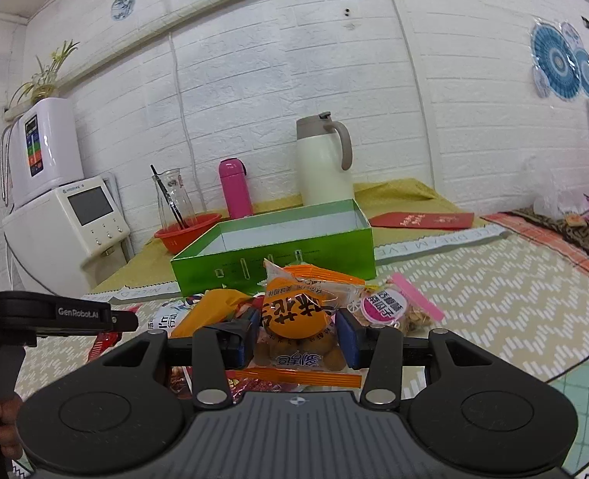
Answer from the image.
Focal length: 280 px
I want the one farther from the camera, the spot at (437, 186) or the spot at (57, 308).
My answer is the spot at (437, 186).

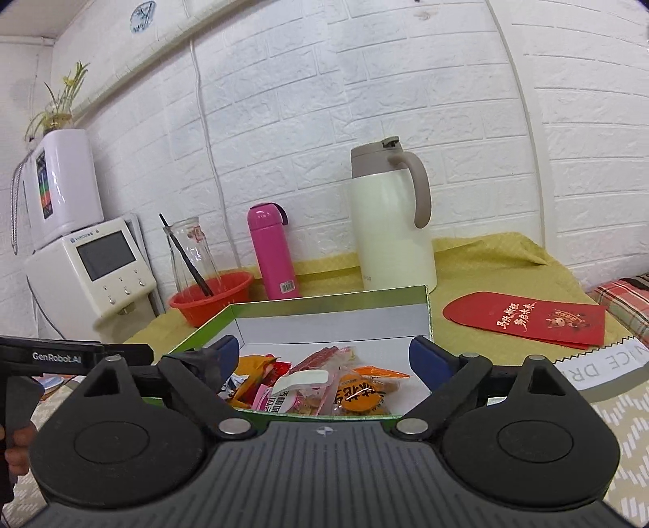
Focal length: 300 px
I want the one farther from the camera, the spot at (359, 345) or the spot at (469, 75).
My answer is the spot at (469, 75).

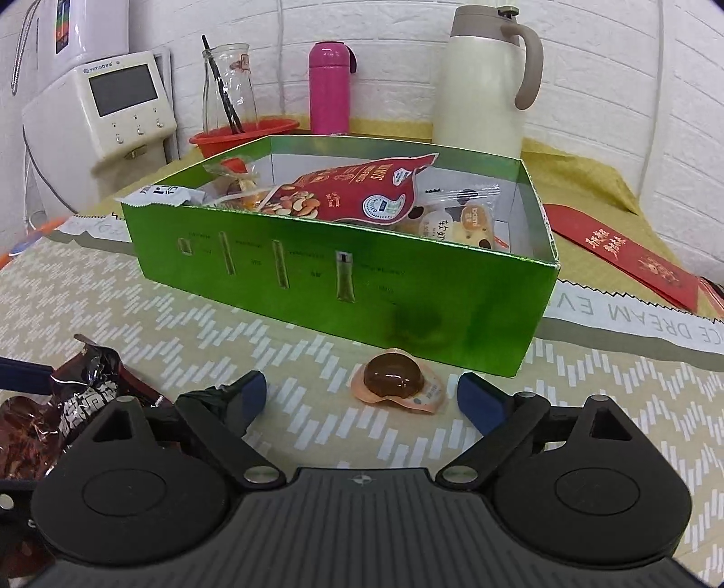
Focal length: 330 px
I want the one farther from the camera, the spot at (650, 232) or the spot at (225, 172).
My answer is the spot at (650, 232).

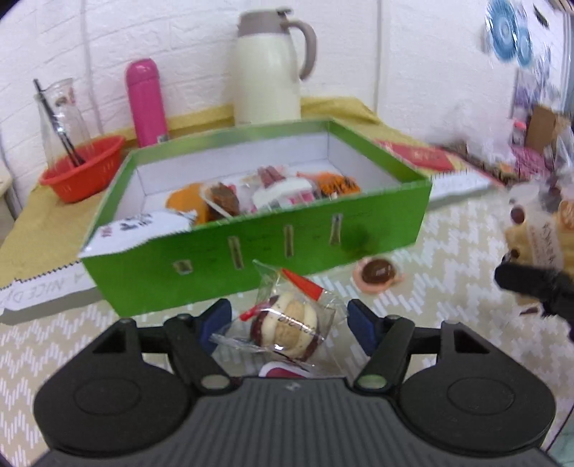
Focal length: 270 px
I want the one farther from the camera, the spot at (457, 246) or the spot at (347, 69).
My answer is the spot at (347, 69).

